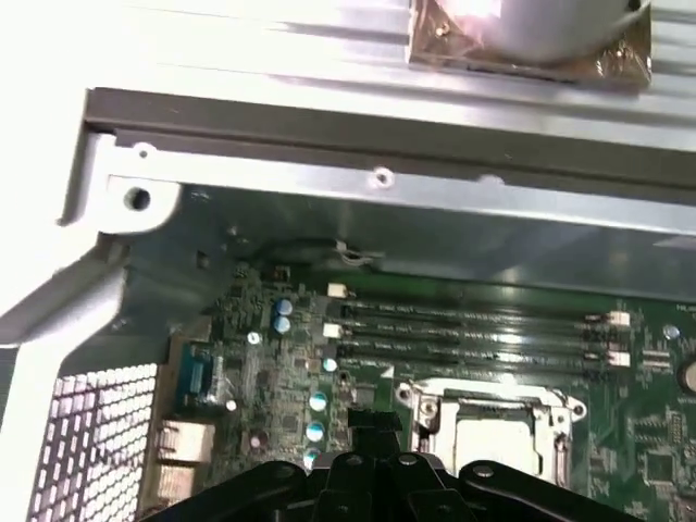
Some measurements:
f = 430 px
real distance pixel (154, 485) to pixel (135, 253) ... 14 centimeters
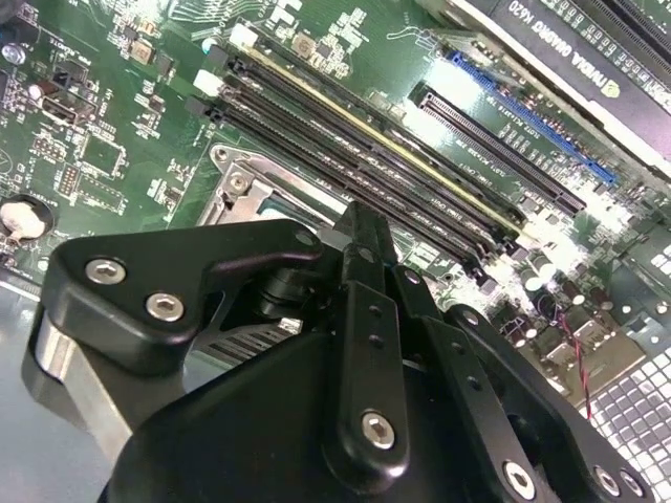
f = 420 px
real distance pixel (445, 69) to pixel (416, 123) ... 2 centimeters
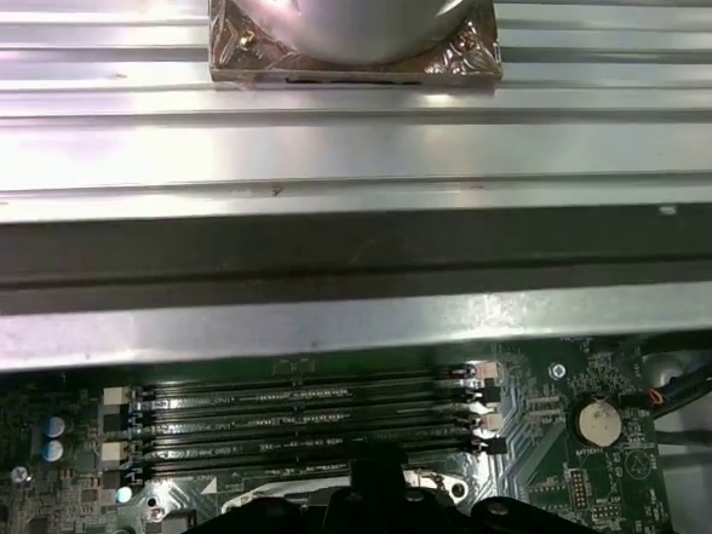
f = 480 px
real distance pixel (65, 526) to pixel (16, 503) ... 2 centimeters
